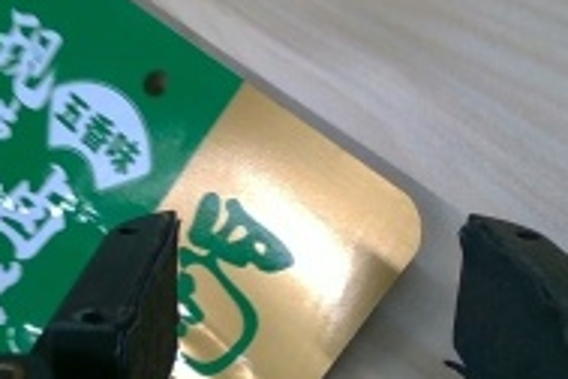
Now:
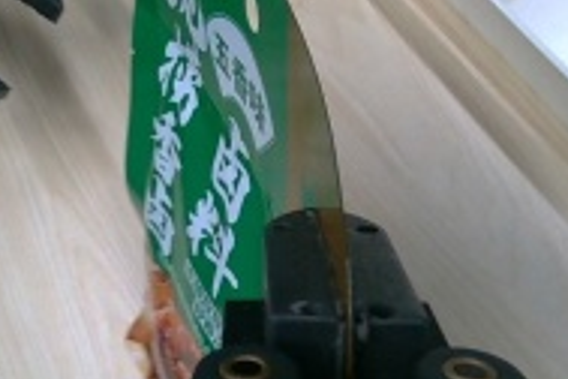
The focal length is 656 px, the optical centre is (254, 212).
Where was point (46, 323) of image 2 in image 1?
out of view
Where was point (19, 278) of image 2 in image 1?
out of view
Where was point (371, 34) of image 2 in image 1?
out of view
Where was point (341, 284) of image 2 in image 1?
on the gripper
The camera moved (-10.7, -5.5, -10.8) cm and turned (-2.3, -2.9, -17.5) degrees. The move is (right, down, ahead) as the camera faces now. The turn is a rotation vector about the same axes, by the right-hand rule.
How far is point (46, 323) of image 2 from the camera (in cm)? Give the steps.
In image 1: out of view, so can't triangulate
Estimated depth ≈ 32.9 cm
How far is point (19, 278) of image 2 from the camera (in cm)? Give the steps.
In image 1: out of view, so can't triangulate
Estimated depth ≈ 34.1 cm
